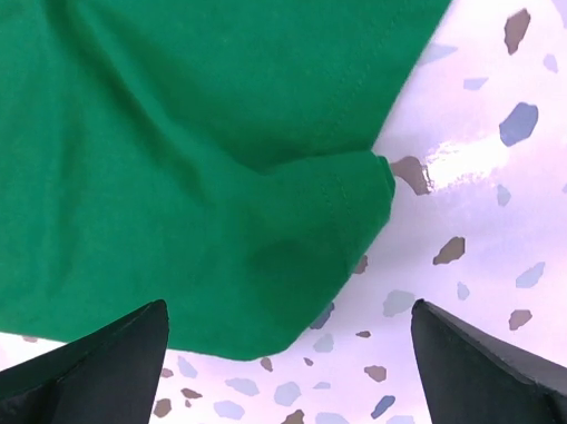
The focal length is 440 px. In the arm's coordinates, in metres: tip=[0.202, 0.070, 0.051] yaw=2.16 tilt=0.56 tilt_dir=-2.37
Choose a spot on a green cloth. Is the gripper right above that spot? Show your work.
Green cloth: at (142, 144)
Spot straight below the gripper: (300, 272)
Offset right in the picture ~ -0.062 m
Offset up in the picture ~ 0.052 m
Picture right, in the arm's axes = (cos(yaw), sin(yaw)) = (cos(2.16), sin(2.16)) = (-0.556, 0.831)
Picture up, in the arm's axes = (-sin(yaw), cos(yaw)) = (-0.831, -0.556)
Move = offset right * picture right + offset up * picture up = -0.062 * (-0.556, 0.831) + 0.052 * (-0.831, -0.556) = (-0.009, -0.080) m
New position = tip + move = (0.202, 0.070) + (-0.009, -0.080) = (0.193, -0.010) m
Length of the move = sqrt((-0.009)**2 + (-0.080)**2) = 0.081 m
Lined up (within 0.02 m)? 0.081 >= 0.02, so no
